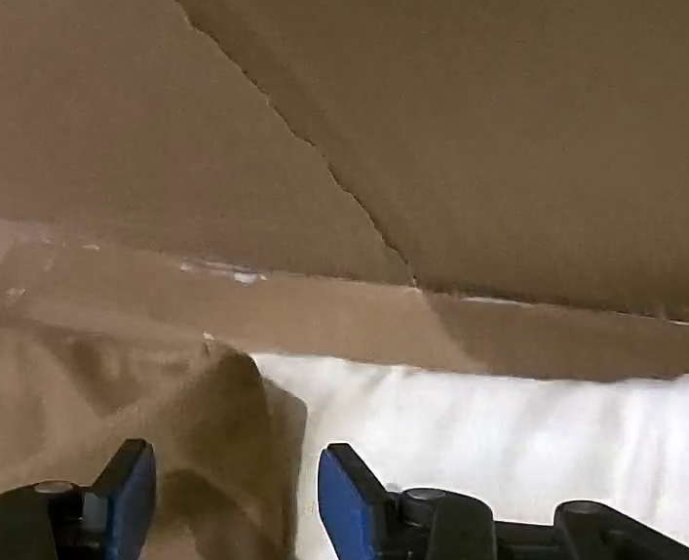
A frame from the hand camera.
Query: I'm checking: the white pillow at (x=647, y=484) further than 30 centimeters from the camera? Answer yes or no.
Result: No.
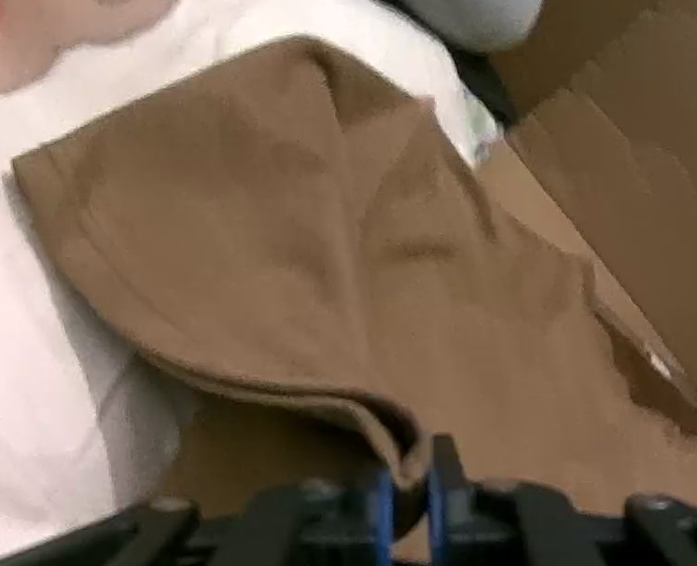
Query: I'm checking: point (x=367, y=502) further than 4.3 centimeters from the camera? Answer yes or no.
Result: Yes.
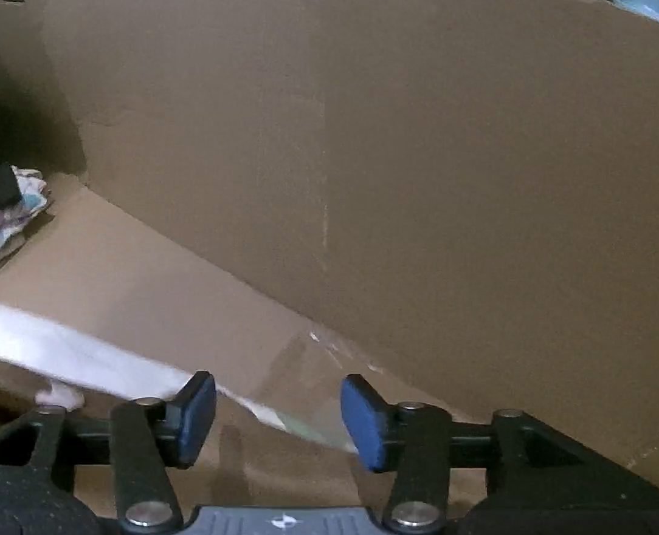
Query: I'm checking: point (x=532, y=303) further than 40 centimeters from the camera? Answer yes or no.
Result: No.
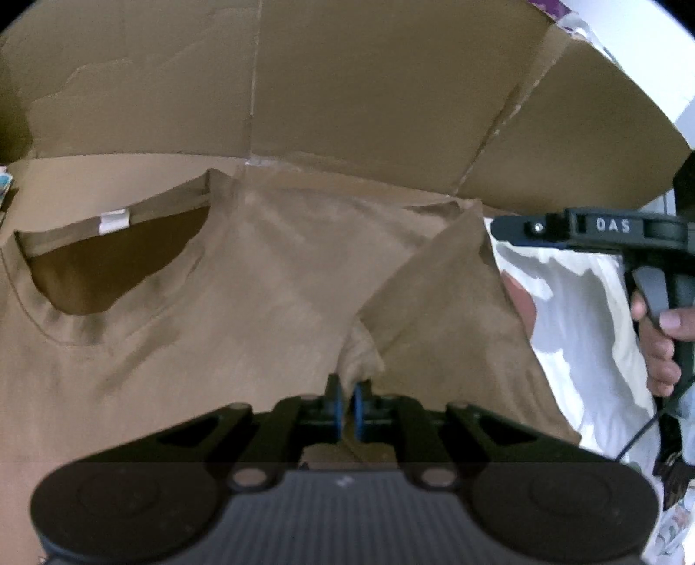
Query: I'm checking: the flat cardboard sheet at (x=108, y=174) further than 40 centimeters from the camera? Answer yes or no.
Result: No.
